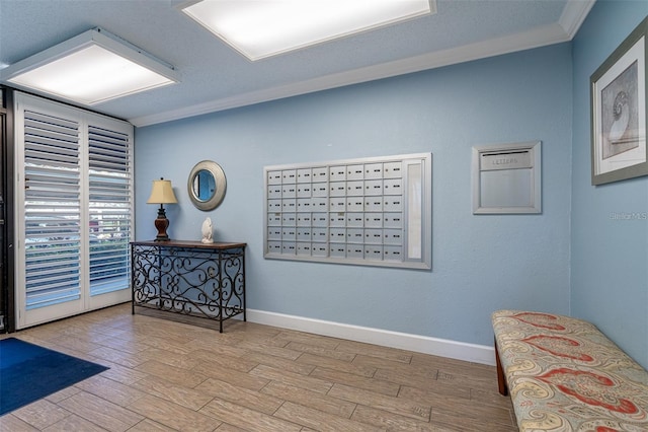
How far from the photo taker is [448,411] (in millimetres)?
1710

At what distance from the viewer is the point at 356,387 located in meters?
1.95

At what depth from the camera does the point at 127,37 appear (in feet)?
6.89

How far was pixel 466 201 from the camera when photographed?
7.59 feet

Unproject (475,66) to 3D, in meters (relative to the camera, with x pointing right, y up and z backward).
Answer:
(1.17, 1.16, -2.27)

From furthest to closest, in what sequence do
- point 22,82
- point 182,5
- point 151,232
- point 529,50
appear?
point 151,232 → point 22,82 → point 529,50 → point 182,5

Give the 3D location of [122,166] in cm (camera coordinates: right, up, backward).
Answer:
(-265, 64, -385)

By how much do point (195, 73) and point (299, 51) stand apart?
3.43ft

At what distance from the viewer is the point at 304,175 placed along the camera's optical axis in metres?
2.90

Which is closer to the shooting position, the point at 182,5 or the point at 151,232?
the point at 182,5

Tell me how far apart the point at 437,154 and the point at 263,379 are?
7.07 feet

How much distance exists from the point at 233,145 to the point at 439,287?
2542mm

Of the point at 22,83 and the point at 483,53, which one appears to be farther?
the point at 22,83

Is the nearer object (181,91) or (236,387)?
(236,387)

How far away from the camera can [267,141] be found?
121 inches

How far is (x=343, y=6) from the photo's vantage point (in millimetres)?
1757

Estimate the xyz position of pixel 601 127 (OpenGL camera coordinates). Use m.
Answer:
(1.50, 0.48, -1.59)

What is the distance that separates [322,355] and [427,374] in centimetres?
81

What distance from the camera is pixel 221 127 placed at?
335 cm

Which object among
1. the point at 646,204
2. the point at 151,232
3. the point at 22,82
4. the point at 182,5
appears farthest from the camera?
the point at 151,232

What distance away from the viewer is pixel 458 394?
1.86 meters

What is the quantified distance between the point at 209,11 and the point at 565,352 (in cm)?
262

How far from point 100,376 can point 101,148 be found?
2.75 m
